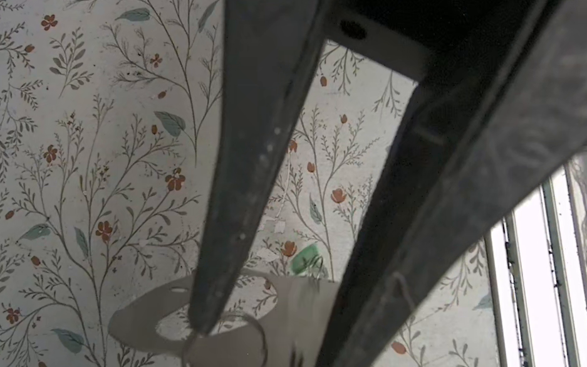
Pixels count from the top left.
Q: Give the depth of the surface at (323,258) relative to the camera. Use centimeters.
A: 33.8cm.
Q: From the camera, how far is the surface at (347,122) (centimeters)?
A: 36.0cm.
Q: What's the distance to the surface at (84,330) from the camera position (centimeters)?
A: 34.9cm.
Q: Distance from camera to the surface at (368,276): does it exceed 3cm?
A: Yes.
Q: What's the distance from my viewpoint to the surface at (56,279) (centimeters)?
A: 36.2cm.
Q: From this vantage point, how far off is the surface at (71,48) (centimeters)?
A: 40.9cm.
Q: Kindly provide the distance between the surface at (368,276) and the surface at (571,251). Use centimeters.
A: 31.4cm.
